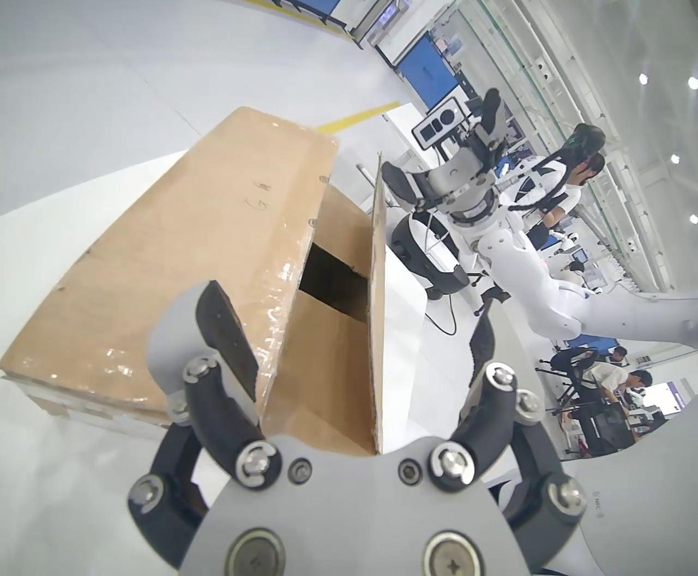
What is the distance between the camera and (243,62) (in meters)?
1.826

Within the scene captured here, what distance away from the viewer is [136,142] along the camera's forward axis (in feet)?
3.297

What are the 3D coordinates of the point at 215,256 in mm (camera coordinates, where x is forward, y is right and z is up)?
(177, -97, 22)

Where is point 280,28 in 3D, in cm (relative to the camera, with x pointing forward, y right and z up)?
(253.8, -79.9, 270.1)

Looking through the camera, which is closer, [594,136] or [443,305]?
[594,136]

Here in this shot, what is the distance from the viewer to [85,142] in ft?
2.848

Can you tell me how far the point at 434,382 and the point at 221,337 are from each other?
71.96 inches

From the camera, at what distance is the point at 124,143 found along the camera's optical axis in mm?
968

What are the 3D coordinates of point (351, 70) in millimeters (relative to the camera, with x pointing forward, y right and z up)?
(3524, -74, 3050)

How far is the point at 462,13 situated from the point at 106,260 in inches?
274.52

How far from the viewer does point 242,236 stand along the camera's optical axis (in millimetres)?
194

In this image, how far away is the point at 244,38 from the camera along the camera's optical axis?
1.979 m

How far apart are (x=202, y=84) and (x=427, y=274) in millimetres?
1878

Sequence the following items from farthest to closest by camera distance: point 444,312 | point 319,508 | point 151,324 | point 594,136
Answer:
point 444,312 → point 594,136 → point 151,324 → point 319,508

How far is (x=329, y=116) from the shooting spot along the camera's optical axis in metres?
2.436

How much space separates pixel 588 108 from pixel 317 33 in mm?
4920

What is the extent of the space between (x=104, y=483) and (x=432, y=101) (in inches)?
269.02

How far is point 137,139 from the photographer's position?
3.334 feet

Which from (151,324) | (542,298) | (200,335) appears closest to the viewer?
(200,335)

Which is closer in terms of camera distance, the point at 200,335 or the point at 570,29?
the point at 200,335

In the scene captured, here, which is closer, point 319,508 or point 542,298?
point 319,508

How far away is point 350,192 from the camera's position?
2113 millimetres

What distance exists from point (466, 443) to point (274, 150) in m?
0.285
